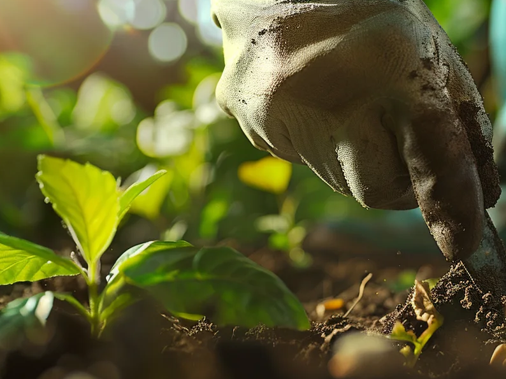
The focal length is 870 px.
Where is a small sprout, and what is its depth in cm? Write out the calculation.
Pixel: (422, 315)
Opposite edges: (407, 364), (426, 285)
Size in pixels = √((426 − 407)² + (364 − 285)²) = 81 px
True size ≈ 4.0 cm
Depth = focal length × true size / size in pixels = 870 × 4.0 / 81 = 43.0 cm
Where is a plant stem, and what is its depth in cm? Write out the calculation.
Pixel: (94, 304)
Opposite edges: (92, 272), (96, 337)
Size in pixels = √((96 − 92)² + (337 − 272)²) = 65 px
True size ≈ 3.0 cm
Depth = focal length × true size / size in pixels = 870 × 3.0 / 65 = 40.2 cm
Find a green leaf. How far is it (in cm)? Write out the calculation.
Pixel: (213, 285)
Opposite edges: (126, 261), (304, 311)
Size in pixels = √((304 − 126)² + (311 − 261)²) = 185 px
True size ≈ 7.9 cm
Depth = focal length × true size / size in pixels = 870 × 7.9 / 185 = 37.2 cm
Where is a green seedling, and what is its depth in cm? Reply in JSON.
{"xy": [135, 267], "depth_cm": 37.2}
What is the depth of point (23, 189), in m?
0.788
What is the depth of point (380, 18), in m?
0.434
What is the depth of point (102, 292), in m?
0.402
